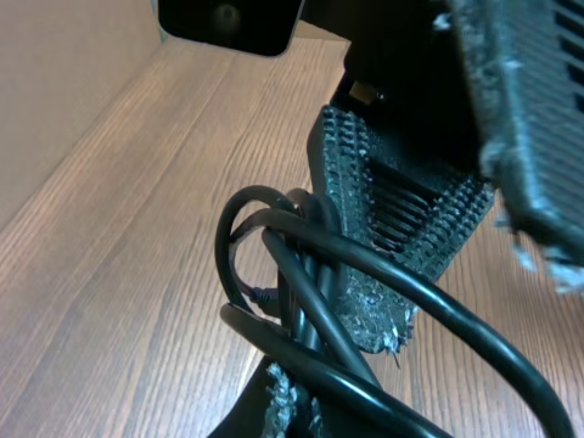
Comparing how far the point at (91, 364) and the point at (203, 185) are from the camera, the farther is the point at (203, 185).
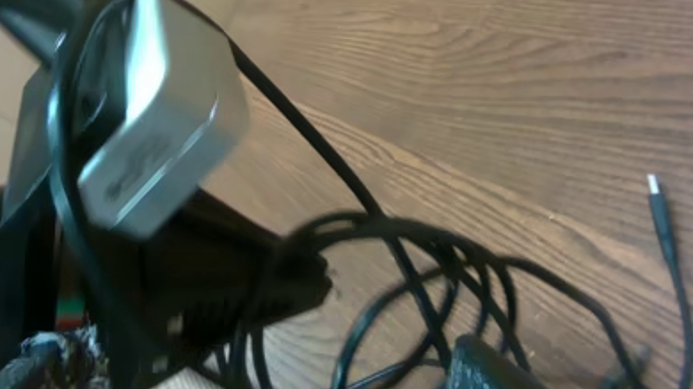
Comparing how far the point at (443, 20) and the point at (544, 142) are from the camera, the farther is the point at (443, 20).
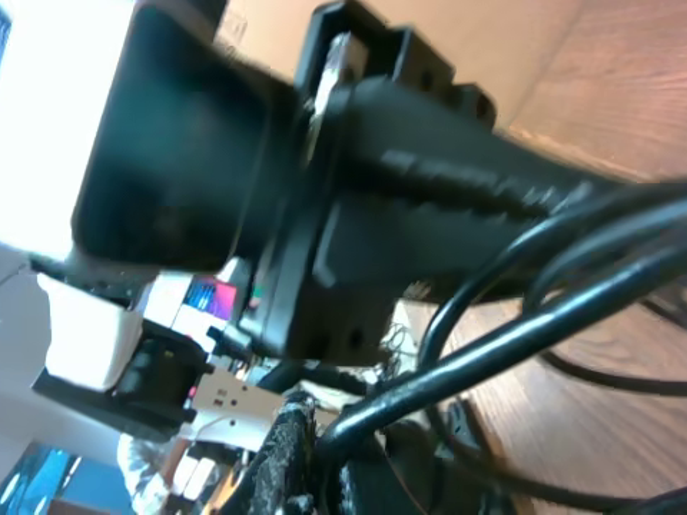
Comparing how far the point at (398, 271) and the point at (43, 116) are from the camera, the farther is the point at (398, 271).
